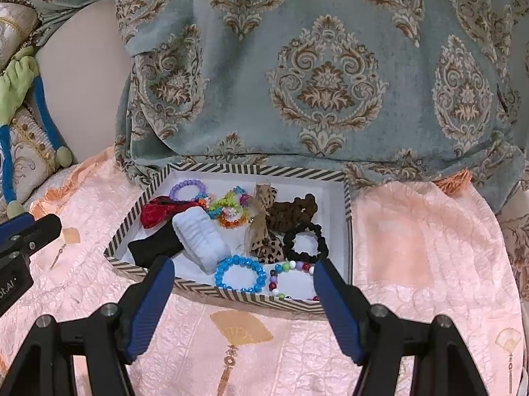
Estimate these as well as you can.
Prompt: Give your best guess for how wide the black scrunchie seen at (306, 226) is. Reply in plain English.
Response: The estimated width of the black scrunchie seen at (306, 226) is 2.3 inches.

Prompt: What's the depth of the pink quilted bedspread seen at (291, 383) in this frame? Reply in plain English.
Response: Relative to the camera, the pink quilted bedspread sits at a depth of 7.2 inches.

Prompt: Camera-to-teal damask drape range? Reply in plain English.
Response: The estimated depth of the teal damask drape from the camera is 12.4 inches.

